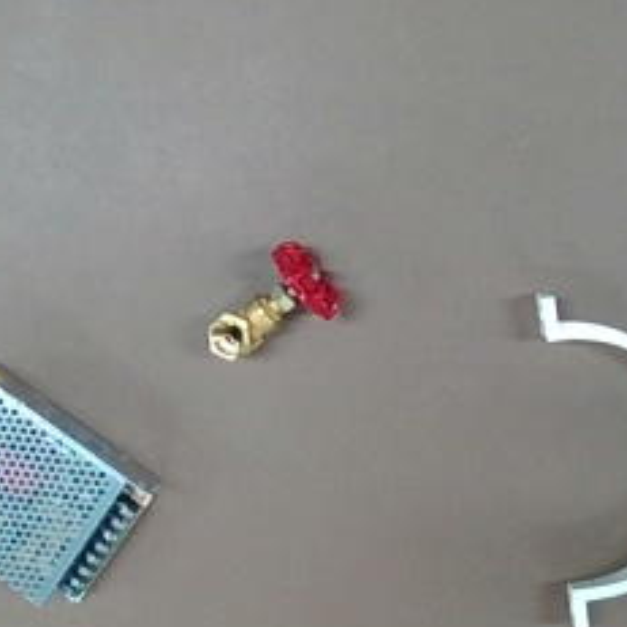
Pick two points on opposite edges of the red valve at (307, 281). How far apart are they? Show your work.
Real span ~ 5.1 cm
Opposite edges: (279, 245), (334, 316)
Span in pixels = sqrt((334 - 279)**2 + (316 - 245)**2) = 90 px
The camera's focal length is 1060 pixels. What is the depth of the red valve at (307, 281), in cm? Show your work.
Distance = focal length * real span / span in pixels = 1060 * 5.1 / 90 = 60.1 cm
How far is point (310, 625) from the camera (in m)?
0.658
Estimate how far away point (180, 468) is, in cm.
65.3
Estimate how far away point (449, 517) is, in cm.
64.0
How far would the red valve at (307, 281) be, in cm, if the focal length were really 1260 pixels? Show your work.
Distance = focal length * real span / span in pixels = 1260 * 5.1 / 90 = 71.4 cm
